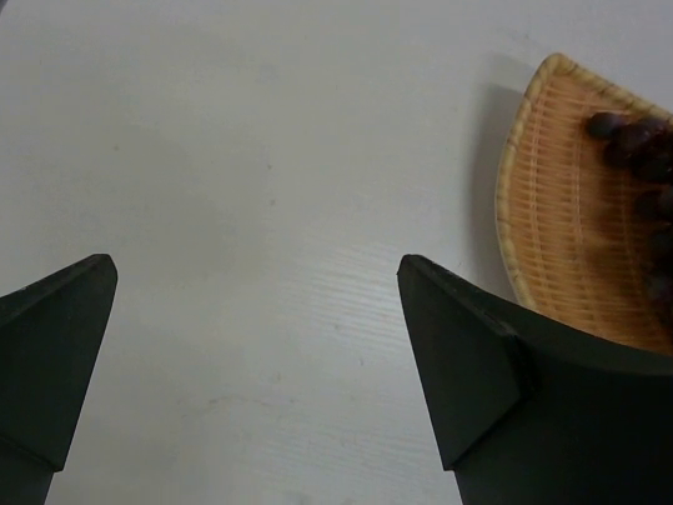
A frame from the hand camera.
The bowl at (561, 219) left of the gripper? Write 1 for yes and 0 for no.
0

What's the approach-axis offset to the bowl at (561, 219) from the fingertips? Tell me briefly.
The bowl at (561, 219): 4.9 in.

